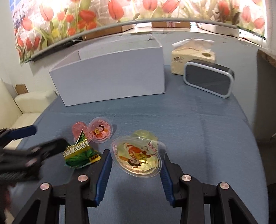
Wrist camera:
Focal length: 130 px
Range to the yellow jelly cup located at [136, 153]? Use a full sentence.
Looking through the camera, the yellow jelly cup located at [136, 153] is about 10.5 cm away.
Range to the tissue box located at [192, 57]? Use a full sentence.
Looking through the camera, the tissue box located at [192, 57] is about 32.9 cm away.
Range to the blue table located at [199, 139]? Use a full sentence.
Looking through the camera, the blue table located at [199, 139] is about 20.5 cm away.
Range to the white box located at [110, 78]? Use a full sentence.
Looking through the camera, the white box located at [110, 78] is about 29.3 cm away.
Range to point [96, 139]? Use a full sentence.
Looking through the camera, point [96, 139] is about 22.1 cm away.
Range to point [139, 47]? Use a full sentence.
Looking through the camera, point [139, 47] is about 42.2 cm away.
